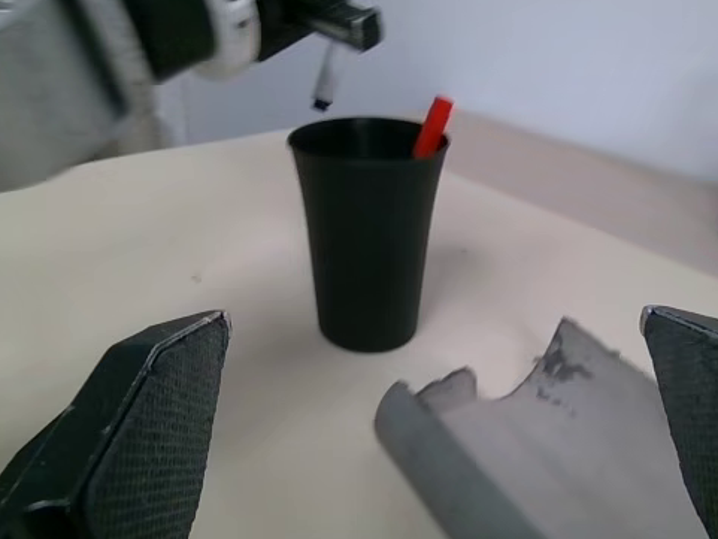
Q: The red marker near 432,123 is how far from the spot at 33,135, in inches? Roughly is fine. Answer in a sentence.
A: The estimated distance from the red marker near 432,123 to the spot at 33,135 is 8 in.
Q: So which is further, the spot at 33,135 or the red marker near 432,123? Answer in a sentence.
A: For the spot at 33,135 versus the red marker near 432,123, the deeper object is the red marker near 432,123.
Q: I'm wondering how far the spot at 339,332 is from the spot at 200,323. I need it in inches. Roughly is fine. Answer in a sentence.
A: The spot at 200,323 and the spot at 339,332 sit about 9 in from each other.
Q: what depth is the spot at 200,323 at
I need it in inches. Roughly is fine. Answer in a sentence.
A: The estimated depth of the spot at 200,323 from the camera is 4 in.
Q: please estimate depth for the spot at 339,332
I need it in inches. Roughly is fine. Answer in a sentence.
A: The image puts the spot at 339,332 at a depth of 13 in.
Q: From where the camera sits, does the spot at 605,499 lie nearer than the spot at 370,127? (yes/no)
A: Yes.
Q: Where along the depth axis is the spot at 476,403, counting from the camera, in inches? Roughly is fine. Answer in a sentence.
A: From the viewpoint of this photo, the spot at 476,403 is 11 in away.
